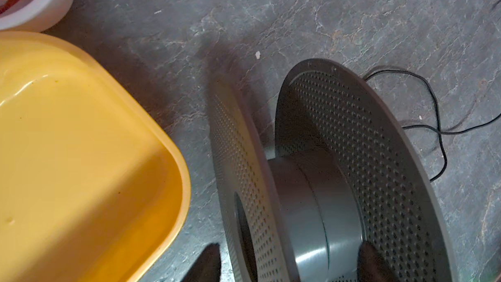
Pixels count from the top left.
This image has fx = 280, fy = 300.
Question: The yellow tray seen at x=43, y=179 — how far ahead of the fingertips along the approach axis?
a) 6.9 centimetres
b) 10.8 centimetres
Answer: b) 10.8 centimetres

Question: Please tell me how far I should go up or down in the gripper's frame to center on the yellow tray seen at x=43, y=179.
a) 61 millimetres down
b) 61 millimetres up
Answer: a) 61 millimetres down

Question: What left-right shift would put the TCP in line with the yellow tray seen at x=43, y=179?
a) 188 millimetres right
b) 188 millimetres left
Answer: b) 188 millimetres left

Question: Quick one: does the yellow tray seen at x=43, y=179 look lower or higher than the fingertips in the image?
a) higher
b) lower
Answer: a) higher

